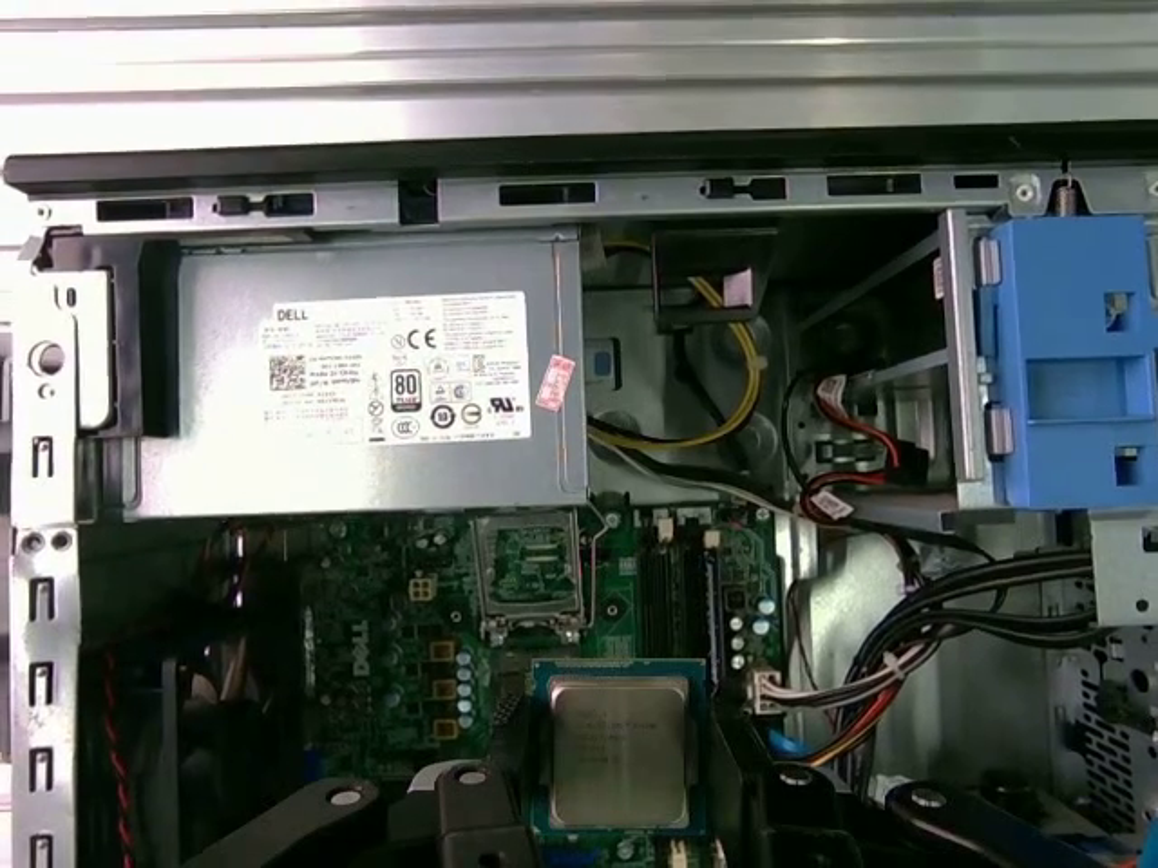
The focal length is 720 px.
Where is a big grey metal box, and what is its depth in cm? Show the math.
Position in the image: (359, 375)
Endpoints: (349, 240), (358, 509)
Span in pixels = sqrt((358 - 349)**2 + (509 - 240)**2) = 269 px
Physical span ~ 7.8 cm
Distance = focal length * physical span / span in pixels = 720 * 7.8 / 269 = 20.9 cm
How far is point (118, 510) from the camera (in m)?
0.203
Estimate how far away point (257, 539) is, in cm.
31.0
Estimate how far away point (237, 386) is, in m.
0.206
